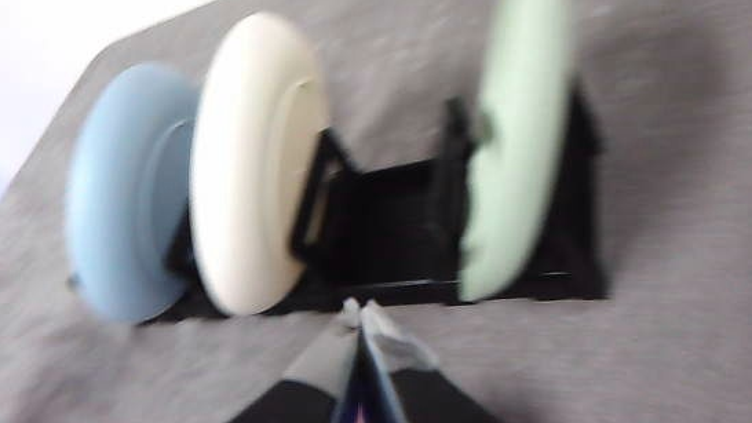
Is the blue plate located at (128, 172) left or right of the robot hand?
left

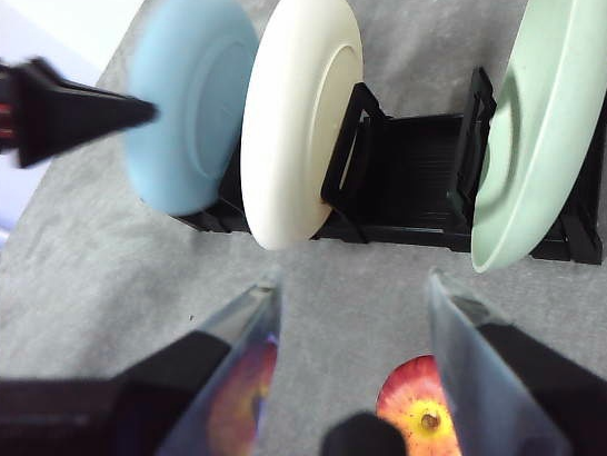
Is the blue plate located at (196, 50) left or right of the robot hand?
left

